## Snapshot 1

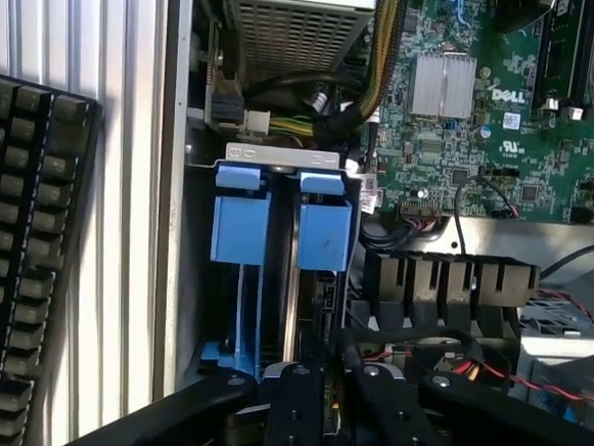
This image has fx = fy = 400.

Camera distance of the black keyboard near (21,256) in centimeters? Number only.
27.7
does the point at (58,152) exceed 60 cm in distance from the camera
no
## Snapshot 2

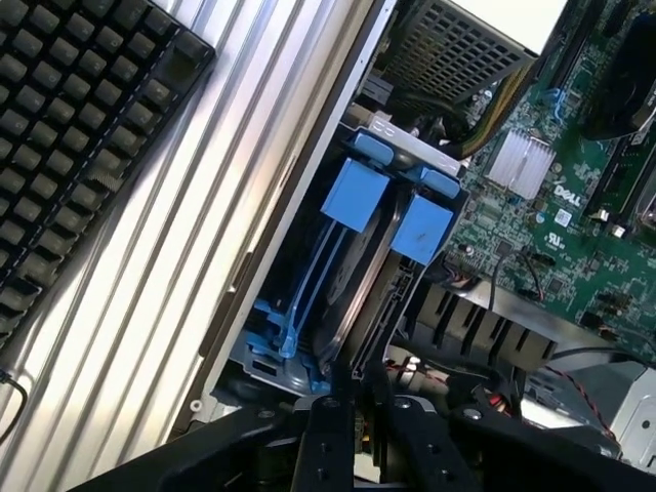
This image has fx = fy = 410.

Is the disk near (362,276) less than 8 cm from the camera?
no
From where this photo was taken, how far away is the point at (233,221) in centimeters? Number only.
32.7
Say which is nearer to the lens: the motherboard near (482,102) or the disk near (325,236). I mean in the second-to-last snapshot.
disk
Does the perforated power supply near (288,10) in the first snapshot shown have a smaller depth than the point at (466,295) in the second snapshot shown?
yes
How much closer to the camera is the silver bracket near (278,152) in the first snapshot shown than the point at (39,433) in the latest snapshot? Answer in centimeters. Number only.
17.0
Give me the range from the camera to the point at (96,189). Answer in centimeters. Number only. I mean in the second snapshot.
28.1
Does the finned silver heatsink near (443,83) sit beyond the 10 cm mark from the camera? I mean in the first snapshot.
yes
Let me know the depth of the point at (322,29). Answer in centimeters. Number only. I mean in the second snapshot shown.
31.7
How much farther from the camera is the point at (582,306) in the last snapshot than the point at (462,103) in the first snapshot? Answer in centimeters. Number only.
6.2
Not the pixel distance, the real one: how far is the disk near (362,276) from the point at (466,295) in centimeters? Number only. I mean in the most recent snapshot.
19.4
